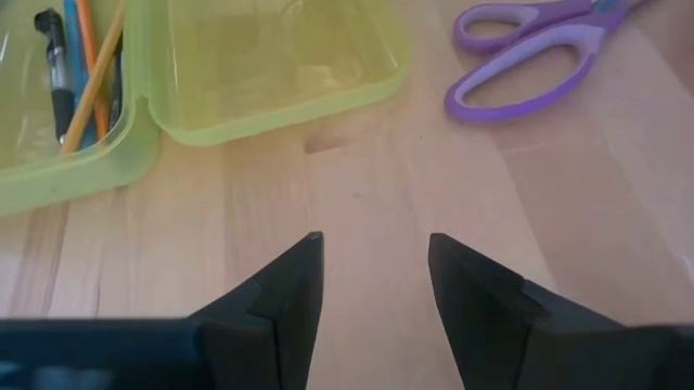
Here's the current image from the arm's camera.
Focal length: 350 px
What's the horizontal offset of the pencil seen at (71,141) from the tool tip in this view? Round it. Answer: That's 0.17m left.
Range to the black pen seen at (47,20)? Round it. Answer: Maybe 0.25m.
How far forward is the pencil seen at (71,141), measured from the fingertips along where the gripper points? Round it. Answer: About 0.10m along the axis.
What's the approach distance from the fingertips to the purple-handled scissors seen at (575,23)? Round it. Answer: Roughly 0.11m.
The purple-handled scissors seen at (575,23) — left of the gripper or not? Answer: no
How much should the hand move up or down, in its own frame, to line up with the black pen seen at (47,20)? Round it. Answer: Approximately 0.09m up.
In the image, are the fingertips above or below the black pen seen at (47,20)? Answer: In the image, the fingertips are below the black pen seen at (47,20).
